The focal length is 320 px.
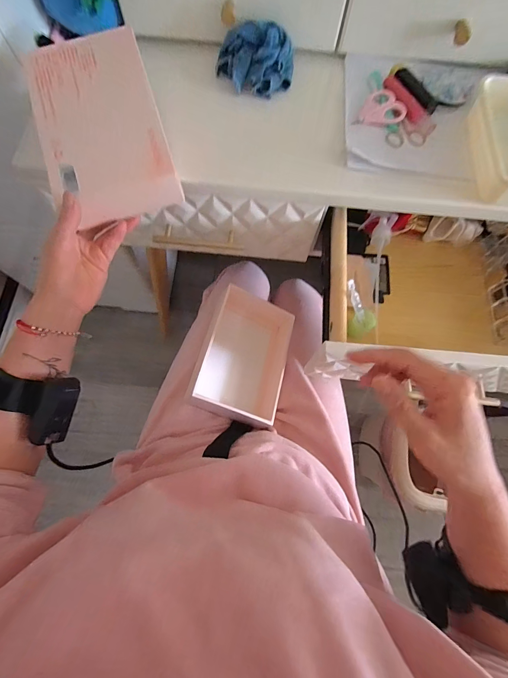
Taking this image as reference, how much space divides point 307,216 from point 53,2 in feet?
1.364

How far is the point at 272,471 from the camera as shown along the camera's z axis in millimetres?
359

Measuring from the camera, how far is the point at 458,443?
238 mm

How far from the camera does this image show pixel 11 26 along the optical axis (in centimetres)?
38.4

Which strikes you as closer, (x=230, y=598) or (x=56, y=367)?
(x=230, y=598)

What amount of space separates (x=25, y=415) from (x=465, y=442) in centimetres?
40.7

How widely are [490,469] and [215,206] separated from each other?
413 mm

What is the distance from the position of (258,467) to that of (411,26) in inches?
23.88

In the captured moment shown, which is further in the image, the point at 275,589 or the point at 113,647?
the point at 275,589

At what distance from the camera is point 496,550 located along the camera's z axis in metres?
0.252

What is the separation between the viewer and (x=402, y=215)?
1.586 ft

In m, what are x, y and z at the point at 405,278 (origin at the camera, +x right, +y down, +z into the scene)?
(0.236, -0.094, 0.491)

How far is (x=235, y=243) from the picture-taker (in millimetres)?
478

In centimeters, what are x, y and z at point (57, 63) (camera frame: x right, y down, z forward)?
(-22.1, -31.0, 35.6)

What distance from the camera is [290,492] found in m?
0.344

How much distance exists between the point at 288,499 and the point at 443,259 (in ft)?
1.385

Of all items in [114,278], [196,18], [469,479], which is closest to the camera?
[469,479]

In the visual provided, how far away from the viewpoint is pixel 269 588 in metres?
0.217

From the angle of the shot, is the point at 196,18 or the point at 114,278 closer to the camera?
the point at 196,18

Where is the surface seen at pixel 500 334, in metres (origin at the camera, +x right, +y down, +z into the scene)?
(0.353, -0.006, 0.452)

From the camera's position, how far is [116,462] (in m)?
0.440

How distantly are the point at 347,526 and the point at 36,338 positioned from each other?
383 millimetres

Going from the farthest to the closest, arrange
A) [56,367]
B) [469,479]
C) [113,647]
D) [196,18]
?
[196,18], [56,367], [469,479], [113,647]
